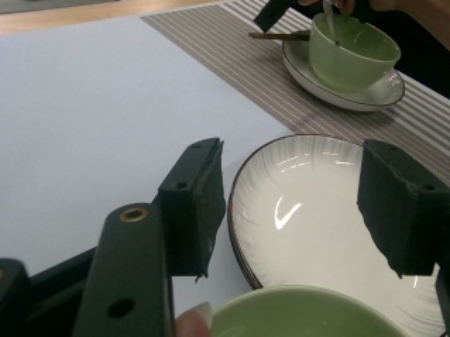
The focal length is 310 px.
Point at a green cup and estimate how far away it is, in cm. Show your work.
Position in the image: (351, 64)
Endpoints: (310, 36), (385, 73)
Size in the image = sqrt((385 - 310)^2 + (73 - 36)^2) = 84 px
Physical size: about 10.2 cm
Distance from the camera = focal length * physical size / size in the image = 310 * 10.2 / 84 = 37.6 cm
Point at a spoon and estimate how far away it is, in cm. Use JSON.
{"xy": [329, 21], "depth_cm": 39.2}
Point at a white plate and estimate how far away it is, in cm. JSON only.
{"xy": [302, 241], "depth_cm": 23.7}
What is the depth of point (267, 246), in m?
0.223
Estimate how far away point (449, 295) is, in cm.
6.8
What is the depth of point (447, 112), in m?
0.481
